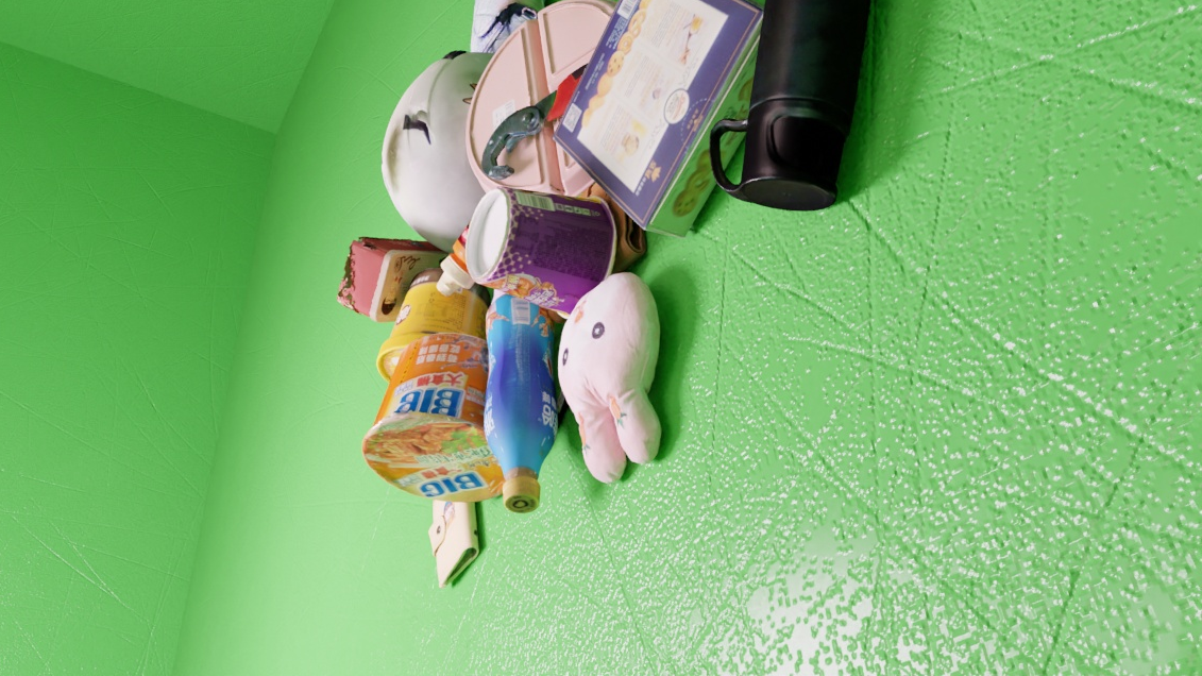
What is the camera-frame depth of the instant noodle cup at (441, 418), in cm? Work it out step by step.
Opposite edges: (434, 333), (434, 500)
True size across the line of sight: about 16.1 cm
Size in the image = 500 - 333 = 167 px
Focal length: about 980 px
Distance = focal length * true size / size in the image = 980 * 16.1 / 167 = 94.5 cm
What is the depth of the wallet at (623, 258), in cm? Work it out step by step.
Opposite edges: (549, 313), (645, 237)
True size across the line of sight: about 11.1 cm
Size in the image = sqrt((645 - 549)^2 + (313 - 237)^2) = 122 px
Distance = focal length * true size / size in the image = 980 * 11.1 / 122 = 89.2 cm
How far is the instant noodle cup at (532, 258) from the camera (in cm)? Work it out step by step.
Opposite edges: (465, 247), (617, 247)
True size across the line of sight: about 13.1 cm
Size in the image = 617 - 465 = 152 px
Distance = focal length * true size / size in the image = 980 * 13.1 / 152 = 84.5 cm
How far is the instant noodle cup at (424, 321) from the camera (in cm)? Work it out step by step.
Opposite edges: (378, 354), (487, 306)
True size across the line of sight: about 13.2 cm
Size in the image = sqrt((487 - 378)^2 + (354 - 306)^2) = 119 px
Distance = focal length * true size / size in the image = 980 * 13.2 / 119 = 108.7 cm
